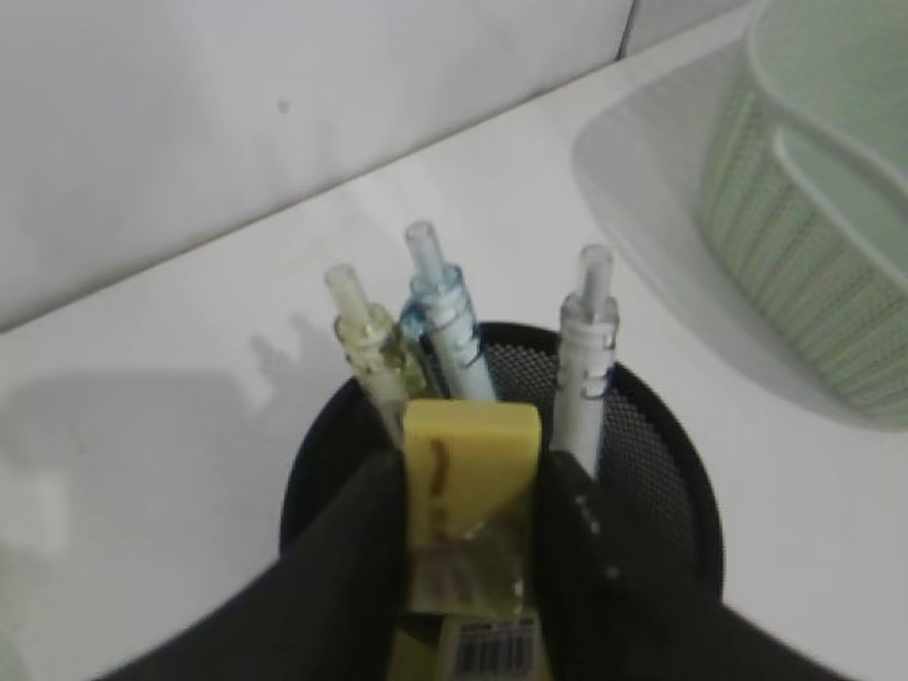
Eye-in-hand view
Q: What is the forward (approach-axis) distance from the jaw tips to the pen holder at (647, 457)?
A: 0.025 meters
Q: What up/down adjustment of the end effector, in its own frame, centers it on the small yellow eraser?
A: up: 0.020 meters
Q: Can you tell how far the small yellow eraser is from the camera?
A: 0.103 meters
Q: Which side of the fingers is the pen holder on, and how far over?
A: right: 0.037 meters
